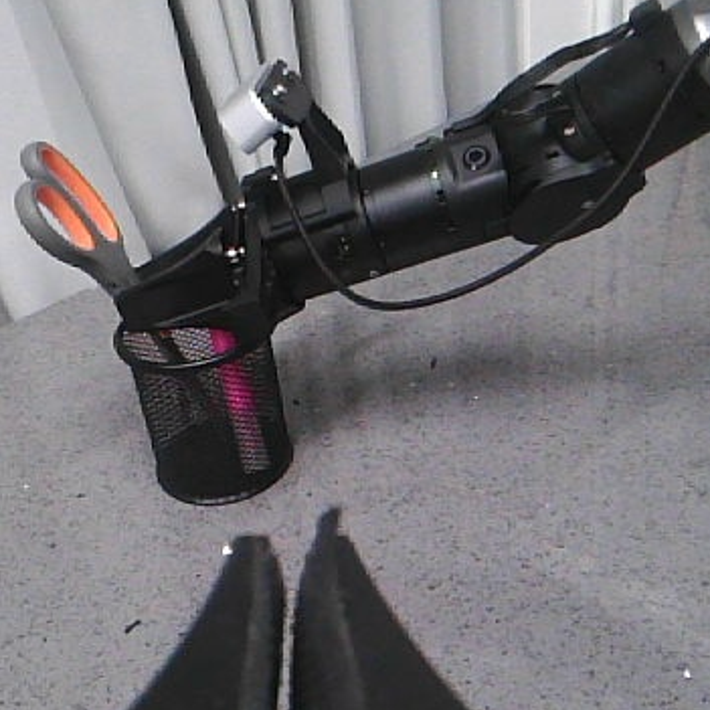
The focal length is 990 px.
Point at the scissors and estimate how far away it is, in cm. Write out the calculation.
Position in the image: (83, 237)
Edges: (21, 162), (125, 288)
Size in the image = sqrt((125 - 21)^2 + (288 - 162)^2) = 163 px
Physical size: about 7.9 cm
Depth = focal length * physical size / size in the image = 990 * 7.9 / 163 = 48.0 cm
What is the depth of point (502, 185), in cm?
46.1
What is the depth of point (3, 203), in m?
0.744
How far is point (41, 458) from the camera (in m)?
0.621
